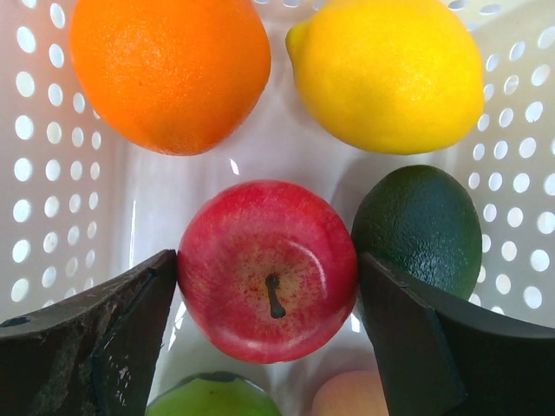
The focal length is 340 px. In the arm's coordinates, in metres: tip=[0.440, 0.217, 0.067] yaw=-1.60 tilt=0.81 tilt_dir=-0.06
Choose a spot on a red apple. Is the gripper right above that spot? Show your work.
Red apple: at (266, 256)
Where the gripper would land: (268, 256)
Gap right in the image ≈ -0.001 m
Gap up in the image ≈ 0.006 m
Image right, in the arm's axes = (cos(yaw), sin(yaw)) = (cos(-1.60), sin(-1.60)) = (-0.029, -1.000)
Image up, in the arm's axes = (-sin(yaw), cos(yaw)) = (1.000, -0.029)
Move = gap right × image right + gap up × image up = -0.001 × (-0.029, -1.000) + 0.006 × (1.000, -0.029) = (0.006, 0.001) m
Goal = tip + move = (0.440, 0.217) + (0.006, 0.001) = (0.446, 0.218) m
Length of the move = √(0.006² + 0.001²) = 0.006 m
Lined up (within 0.02 m)? 0.006 < 0.02, so yes
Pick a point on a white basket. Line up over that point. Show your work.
White basket: at (93, 203)
Where the gripper would land: (268, 256)
Gap right in the image ≈ -0.089 m
Gap up in the image ≈ 0.022 m
Image right, in the arm's axes = (cos(yaw), sin(yaw)) = (cos(-1.60), sin(-1.60)) = (-0.029, -1.000)
Image up, in the arm's axes = (-sin(yaw), cos(yaw)) = (1.000, -0.029)
Move = gap right × image right + gap up × image up = -0.089 × (-0.029, -1.000) + 0.022 × (1.000, -0.029) = (0.025, 0.088) m
Goal = tip + move = (0.440, 0.217) + (0.025, 0.088) = (0.465, 0.305) m
Length of the move = √(0.025² + 0.088²) = 0.091 m
Lined up to begin with (within 0.02 m)? 0.091 ≥ 0.02, so no
